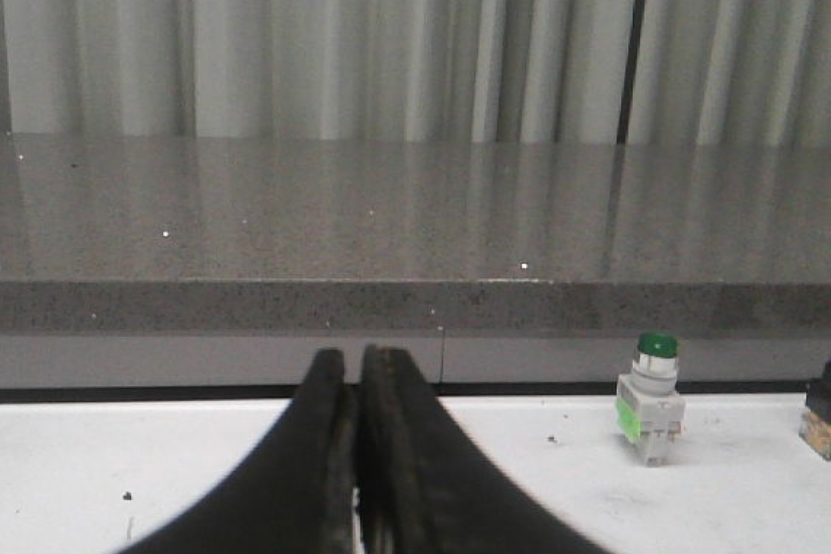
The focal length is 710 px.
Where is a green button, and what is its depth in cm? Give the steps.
Pixel: (652, 417)
Edge pixels: (650, 333), (650, 464)
Size in the image = 464 - 333 = 131 px
Actual size ~ 8.5 cm
Depth = focal length * actual size / size in the image = 710 * 8.5 / 131 = 46.1 cm
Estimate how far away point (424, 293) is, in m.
0.52
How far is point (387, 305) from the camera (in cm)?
52.2
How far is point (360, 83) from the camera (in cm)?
111.9
